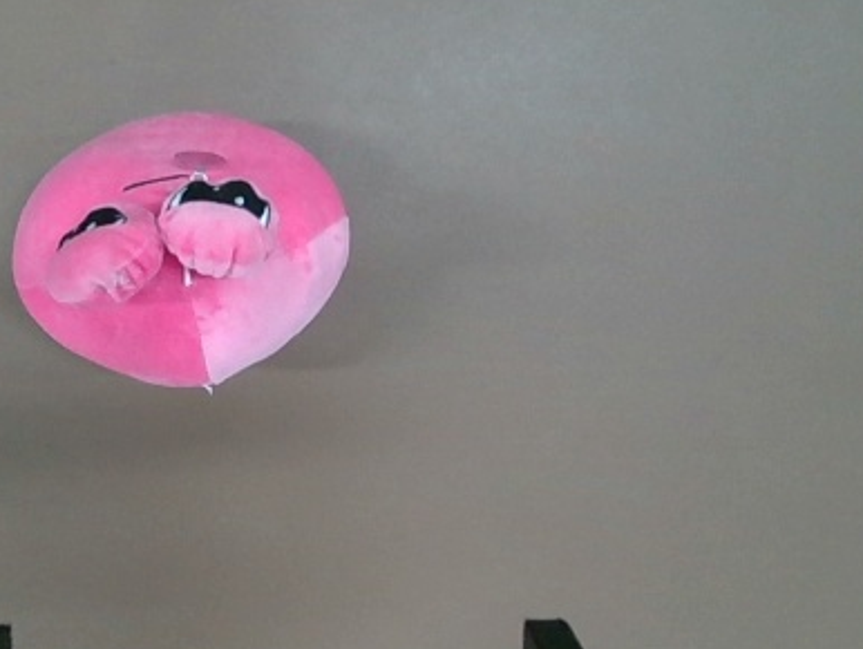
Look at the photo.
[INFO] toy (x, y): <184, 247>
